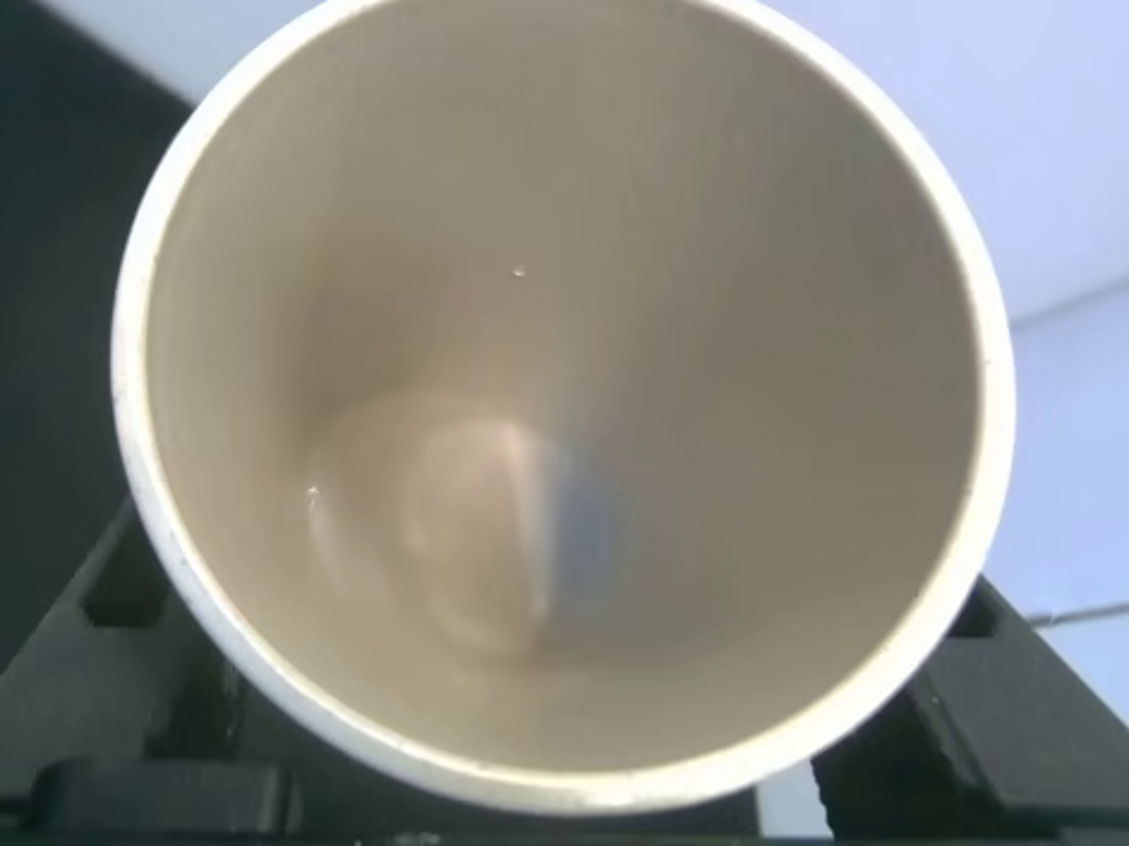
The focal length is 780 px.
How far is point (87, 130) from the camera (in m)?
0.390
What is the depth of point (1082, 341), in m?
0.512
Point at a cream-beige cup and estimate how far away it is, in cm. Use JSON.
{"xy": [566, 295], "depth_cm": 12.2}
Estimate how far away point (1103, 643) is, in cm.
45.4
